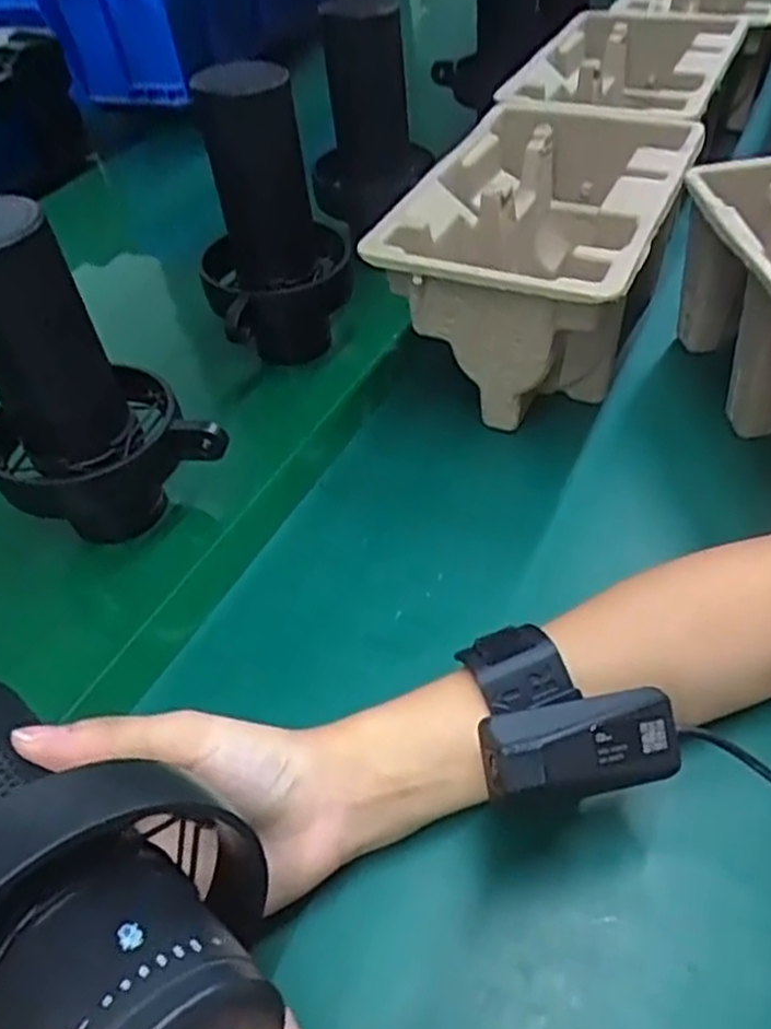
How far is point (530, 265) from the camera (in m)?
0.450
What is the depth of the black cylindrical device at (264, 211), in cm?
49.4
